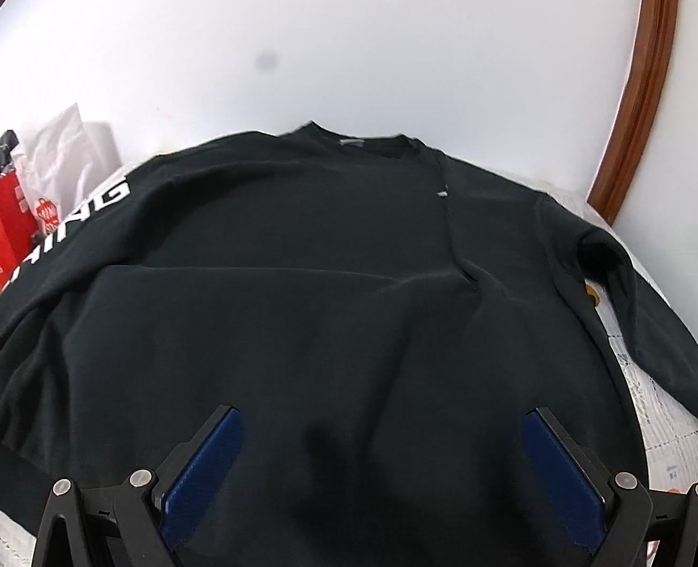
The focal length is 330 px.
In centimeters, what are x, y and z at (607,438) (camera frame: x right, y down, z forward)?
(16.8, 9.8, 14.8)

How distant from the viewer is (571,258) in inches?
10.60

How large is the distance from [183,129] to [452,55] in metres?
0.472

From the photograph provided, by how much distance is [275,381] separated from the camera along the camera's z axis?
0.176m

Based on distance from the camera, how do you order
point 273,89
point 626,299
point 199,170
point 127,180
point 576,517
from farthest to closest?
point 273,89
point 127,180
point 199,170
point 626,299
point 576,517

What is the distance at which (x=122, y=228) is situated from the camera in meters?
0.265

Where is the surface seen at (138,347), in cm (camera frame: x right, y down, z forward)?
(-14.4, 3.9, 18.7)

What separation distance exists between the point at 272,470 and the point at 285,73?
1.720 feet

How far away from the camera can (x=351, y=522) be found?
0.125 metres

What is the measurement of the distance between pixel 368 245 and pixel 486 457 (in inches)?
7.79

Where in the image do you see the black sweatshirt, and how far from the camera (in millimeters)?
(323, 293), 229 millimeters

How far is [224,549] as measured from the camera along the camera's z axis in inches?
4.29

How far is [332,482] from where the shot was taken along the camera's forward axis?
0.453ft

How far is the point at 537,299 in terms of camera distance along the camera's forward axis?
9.63 inches

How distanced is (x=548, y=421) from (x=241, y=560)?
14.6 cm

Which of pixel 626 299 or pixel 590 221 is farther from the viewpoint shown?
pixel 590 221

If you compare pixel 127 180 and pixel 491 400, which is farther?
pixel 127 180

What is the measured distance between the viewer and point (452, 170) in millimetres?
433
